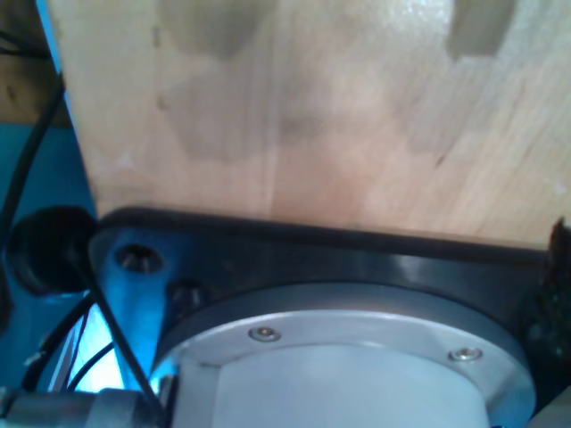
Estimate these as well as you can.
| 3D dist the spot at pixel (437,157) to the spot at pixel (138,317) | 9.4cm |
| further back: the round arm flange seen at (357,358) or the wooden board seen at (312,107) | the round arm flange |
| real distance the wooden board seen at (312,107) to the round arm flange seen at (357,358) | 6.8cm |
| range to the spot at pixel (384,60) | 9.7cm |
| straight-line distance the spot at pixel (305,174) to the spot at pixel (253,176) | 1.2cm |
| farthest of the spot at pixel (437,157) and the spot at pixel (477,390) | the spot at pixel (477,390) |
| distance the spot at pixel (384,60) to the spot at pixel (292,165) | 3.1cm |
